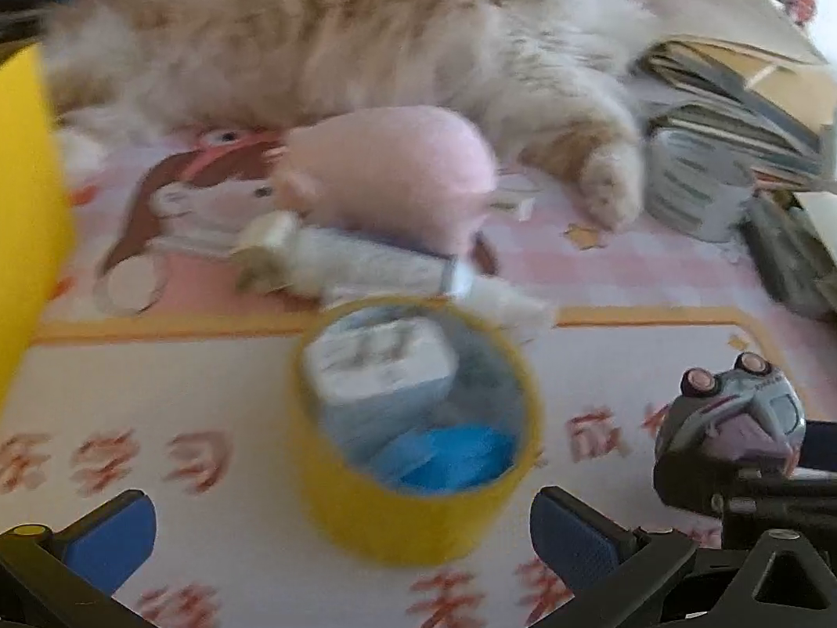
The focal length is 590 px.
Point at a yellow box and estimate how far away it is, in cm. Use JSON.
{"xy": [384, 524], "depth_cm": 17.0}
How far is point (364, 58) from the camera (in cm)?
33.8
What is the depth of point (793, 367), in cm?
25.5
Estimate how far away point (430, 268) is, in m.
0.240
